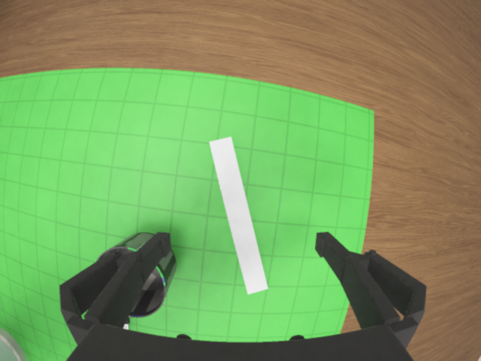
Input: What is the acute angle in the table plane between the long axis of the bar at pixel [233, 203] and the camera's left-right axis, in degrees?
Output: Approximately 76 deg.
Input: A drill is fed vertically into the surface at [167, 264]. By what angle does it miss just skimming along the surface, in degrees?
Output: Approximately 1 deg.
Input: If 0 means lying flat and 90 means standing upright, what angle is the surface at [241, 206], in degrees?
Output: Approximately 0 deg.
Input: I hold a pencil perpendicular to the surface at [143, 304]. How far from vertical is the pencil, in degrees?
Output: Approximately 90 deg.
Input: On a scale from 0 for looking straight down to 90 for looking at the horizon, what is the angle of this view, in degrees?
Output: Approximately 7 deg.
